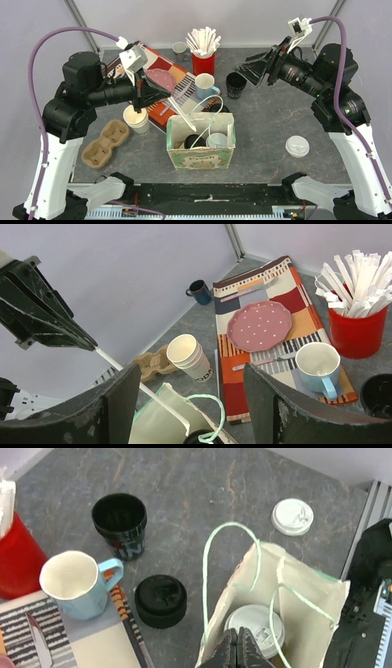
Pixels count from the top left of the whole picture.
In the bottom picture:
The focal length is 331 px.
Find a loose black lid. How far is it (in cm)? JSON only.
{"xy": [160, 600], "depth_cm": 55.8}
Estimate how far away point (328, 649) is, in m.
0.62
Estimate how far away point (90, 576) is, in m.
0.53
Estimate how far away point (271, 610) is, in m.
0.48
